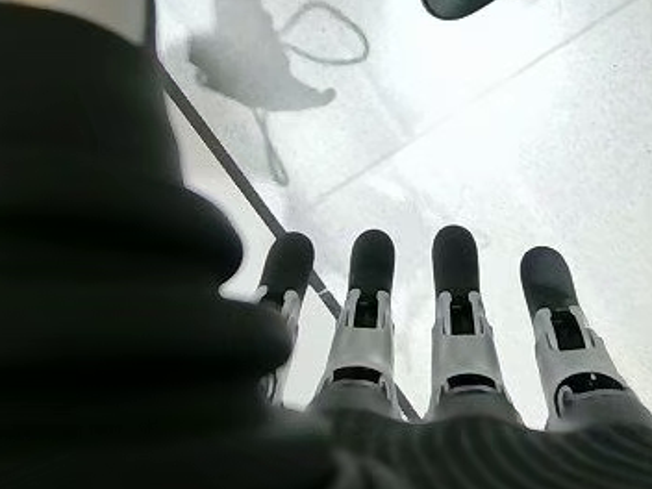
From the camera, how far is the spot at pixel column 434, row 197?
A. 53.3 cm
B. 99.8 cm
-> A
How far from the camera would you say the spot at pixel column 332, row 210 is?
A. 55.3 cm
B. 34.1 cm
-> A
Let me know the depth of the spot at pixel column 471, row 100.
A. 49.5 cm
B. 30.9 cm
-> A
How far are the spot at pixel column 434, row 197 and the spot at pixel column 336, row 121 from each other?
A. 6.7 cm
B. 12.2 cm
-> B
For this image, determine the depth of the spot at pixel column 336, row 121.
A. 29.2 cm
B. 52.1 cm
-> B
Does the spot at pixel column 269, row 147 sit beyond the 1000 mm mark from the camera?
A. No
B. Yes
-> A
